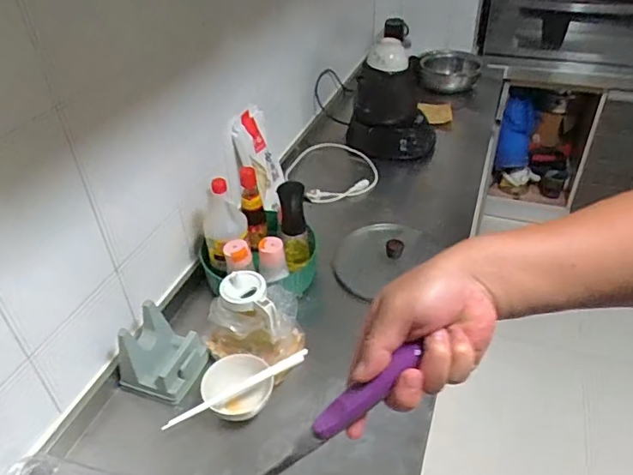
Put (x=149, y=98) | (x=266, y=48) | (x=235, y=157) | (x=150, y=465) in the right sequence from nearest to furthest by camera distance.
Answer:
(x=150, y=465) → (x=149, y=98) → (x=235, y=157) → (x=266, y=48)

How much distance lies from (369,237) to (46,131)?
687 mm

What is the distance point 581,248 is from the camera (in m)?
0.40

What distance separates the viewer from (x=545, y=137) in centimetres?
196.5

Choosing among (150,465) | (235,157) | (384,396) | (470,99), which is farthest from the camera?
(470,99)

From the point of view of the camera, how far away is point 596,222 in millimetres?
410

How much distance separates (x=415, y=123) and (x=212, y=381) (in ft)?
2.93

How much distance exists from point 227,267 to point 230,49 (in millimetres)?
725

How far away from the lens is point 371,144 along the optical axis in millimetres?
1417

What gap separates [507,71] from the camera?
1.68 meters

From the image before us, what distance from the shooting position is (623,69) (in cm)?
149.1

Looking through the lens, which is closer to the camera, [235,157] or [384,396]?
[384,396]

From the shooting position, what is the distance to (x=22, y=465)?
2.345 feet

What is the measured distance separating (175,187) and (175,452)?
63.6 centimetres

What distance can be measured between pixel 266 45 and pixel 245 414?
3.187 feet

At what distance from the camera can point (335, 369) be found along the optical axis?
908mm

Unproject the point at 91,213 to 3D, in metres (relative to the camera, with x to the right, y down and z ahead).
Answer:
(-0.364, -0.039, 0.828)

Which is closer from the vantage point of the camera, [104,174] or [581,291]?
[581,291]

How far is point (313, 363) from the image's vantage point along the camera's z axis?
2.977 feet

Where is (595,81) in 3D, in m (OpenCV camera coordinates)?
(0.838, -0.467, 1.537)

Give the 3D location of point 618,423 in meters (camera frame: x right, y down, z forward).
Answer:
(0.773, 0.477, 1.310)

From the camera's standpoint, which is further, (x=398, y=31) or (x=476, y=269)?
(x=398, y=31)

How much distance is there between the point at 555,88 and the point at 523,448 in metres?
1.09
